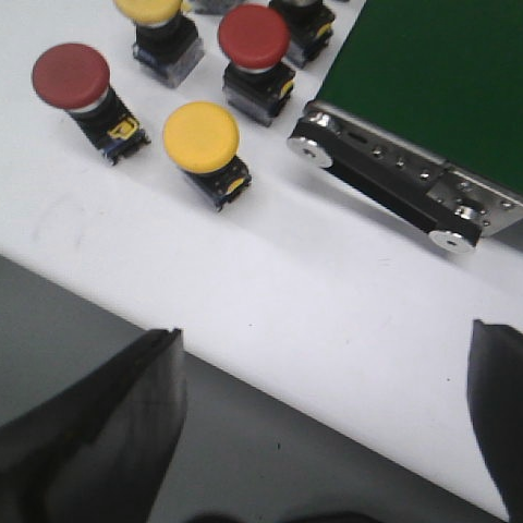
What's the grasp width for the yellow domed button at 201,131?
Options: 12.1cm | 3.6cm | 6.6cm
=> 3.6cm
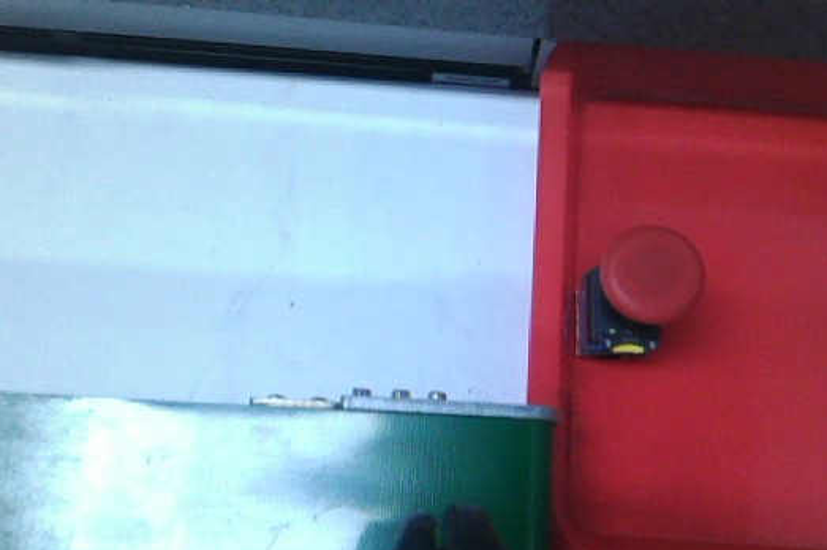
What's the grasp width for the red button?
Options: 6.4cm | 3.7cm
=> 3.7cm
